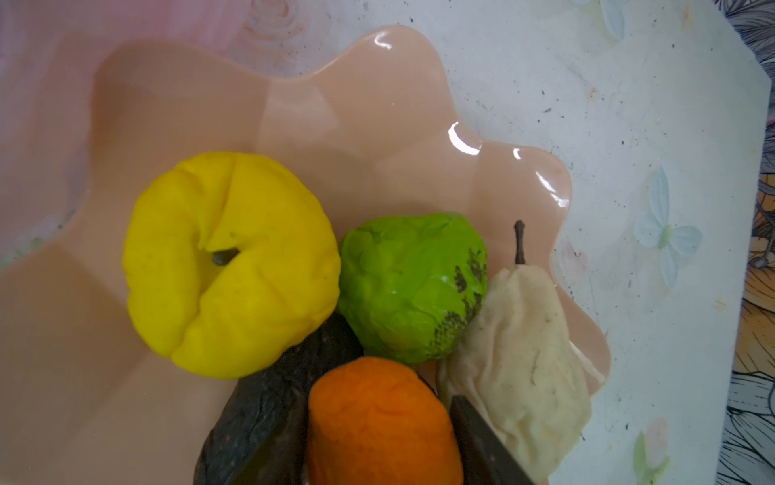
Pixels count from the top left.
> Down or up in the picture: which way must the peach bowl @ (x=335, y=125) go to end up at the dark avocado @ (x=269, y=403)?
down
> When the green knobbly fruit @ (x=411, y=285) is moved to the dark avocado @ (x=269, y=403), does it go right or left in the photo?
left
> To open up space between the gripper and the yellow lemon @ (x=230, y=260), which way should the gripper move sideways?
right
> How should the gripper move laterally to line up with the peach bowl @ (x=335, y=125): to the right or to the left?
left
